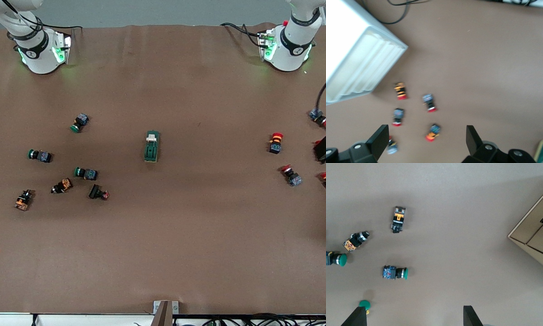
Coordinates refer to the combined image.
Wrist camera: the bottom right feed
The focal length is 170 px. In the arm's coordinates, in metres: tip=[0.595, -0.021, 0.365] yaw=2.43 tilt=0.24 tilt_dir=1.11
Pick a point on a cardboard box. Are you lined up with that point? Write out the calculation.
Cardboard box: at (540, 230)
Spot straight below the gripper: (413, 227)
Offset right in the picture: about 0.341 m
Offset up in the picture: about 0.004 m
Picture right, in the arm's axes = (cos(yaw), sin(yaw)) = (cos(2.43), sin(2.43)) = (-0.757, 0.653)
Picture up, in the arm's axes = (-sin(yaw), cos(yaw)) = (-0.653, -0.757)
Move = offset right * picture right + offset up * picture up = 0.341 * (-0.757, 0.653) + 0.004 * (-0.653, -0.757) = (-0.261, 0.220) m
Target = tip + move = (0.595, -0.021) + (-0.261, 0.220) = (0.334, 0.199) m
Distance to move = sqrt((-0.261)^2 + 0.220^2) = 0.341 m
Lined up (within 0.02 m)? 0.341 >= 0.02, so no
